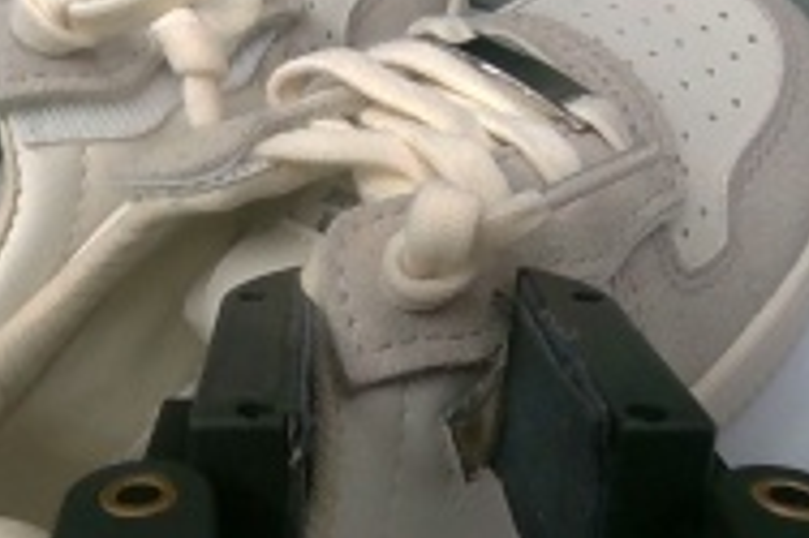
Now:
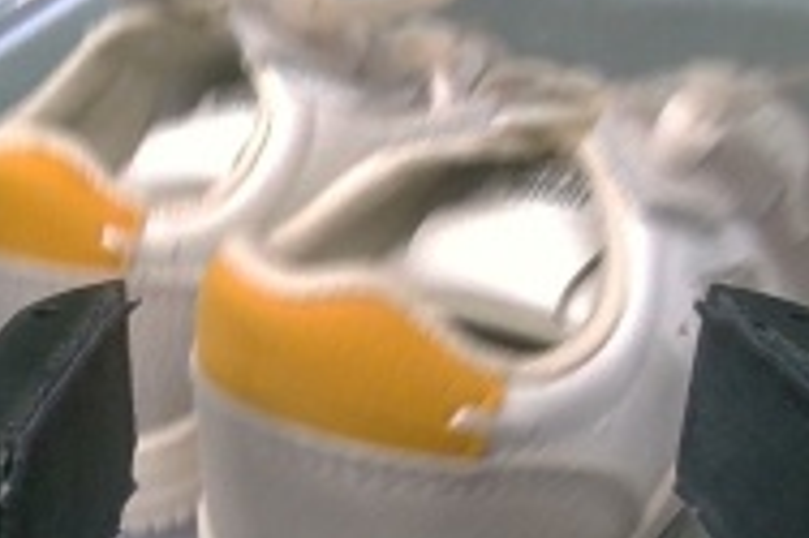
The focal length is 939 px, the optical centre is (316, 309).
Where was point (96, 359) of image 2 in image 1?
on the gripper
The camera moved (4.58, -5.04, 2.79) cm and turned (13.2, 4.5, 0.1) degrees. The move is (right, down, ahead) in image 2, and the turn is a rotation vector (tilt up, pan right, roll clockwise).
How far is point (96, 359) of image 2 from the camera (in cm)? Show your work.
Same point in image 1: it moves with the camera, so can't triangulate
Estimated depth ≈ 8.4 cm
